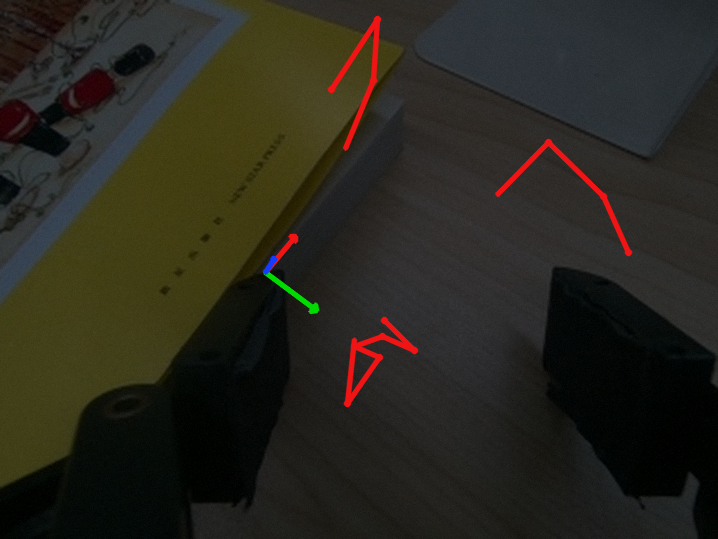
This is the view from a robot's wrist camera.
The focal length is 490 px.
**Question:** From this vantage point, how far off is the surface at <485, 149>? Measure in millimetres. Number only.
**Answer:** 140

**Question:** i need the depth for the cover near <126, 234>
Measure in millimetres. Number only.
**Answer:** 98

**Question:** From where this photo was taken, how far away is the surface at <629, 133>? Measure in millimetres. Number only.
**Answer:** 140

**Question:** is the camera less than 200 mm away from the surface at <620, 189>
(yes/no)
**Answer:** Yes.

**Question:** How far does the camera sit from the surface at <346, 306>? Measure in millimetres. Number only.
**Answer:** 116

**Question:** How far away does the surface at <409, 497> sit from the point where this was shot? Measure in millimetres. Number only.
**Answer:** 94

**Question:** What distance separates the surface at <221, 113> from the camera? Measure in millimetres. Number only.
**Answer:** 106

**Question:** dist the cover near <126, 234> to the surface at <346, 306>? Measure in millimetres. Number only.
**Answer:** 49

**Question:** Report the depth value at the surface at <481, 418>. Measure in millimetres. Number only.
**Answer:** 101

